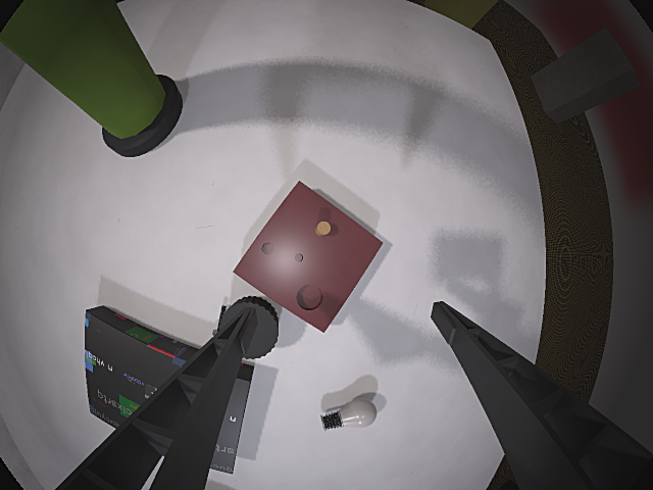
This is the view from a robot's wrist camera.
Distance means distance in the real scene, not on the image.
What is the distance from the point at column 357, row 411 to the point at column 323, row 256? 13.6 cm
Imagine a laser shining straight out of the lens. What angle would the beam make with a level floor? 78°
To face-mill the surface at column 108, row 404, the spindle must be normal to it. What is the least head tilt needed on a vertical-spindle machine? 0°
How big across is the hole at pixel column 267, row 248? 0.9 cm
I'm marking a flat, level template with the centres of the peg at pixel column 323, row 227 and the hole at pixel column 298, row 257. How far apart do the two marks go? 2.6 cm
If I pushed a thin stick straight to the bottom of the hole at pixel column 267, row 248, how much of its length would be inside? 0.4 cm
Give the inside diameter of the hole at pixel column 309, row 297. 1.9 cm
